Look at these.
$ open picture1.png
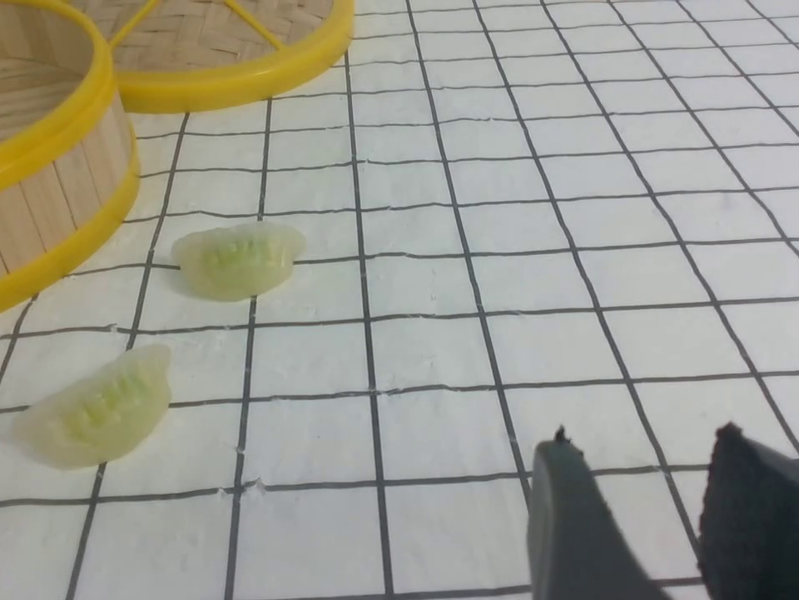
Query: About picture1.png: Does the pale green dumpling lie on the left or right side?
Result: Left
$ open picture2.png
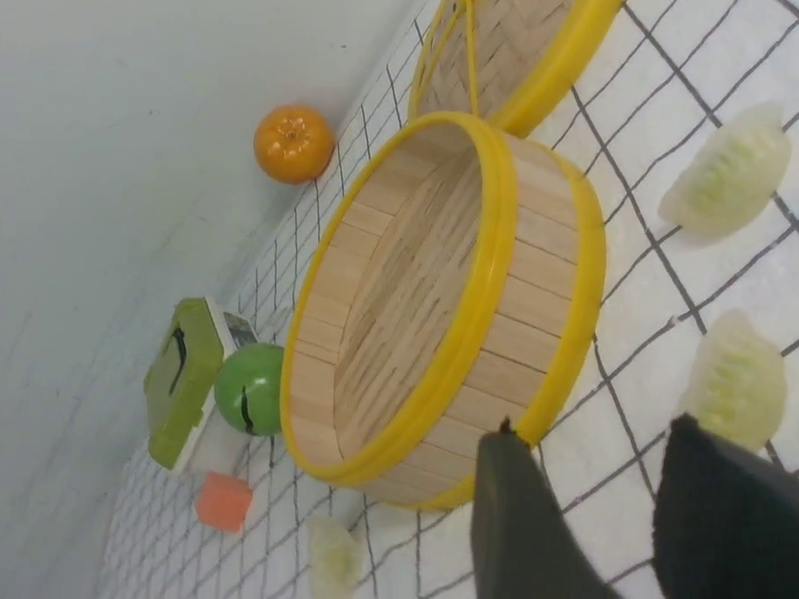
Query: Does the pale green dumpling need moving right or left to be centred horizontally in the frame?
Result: Left
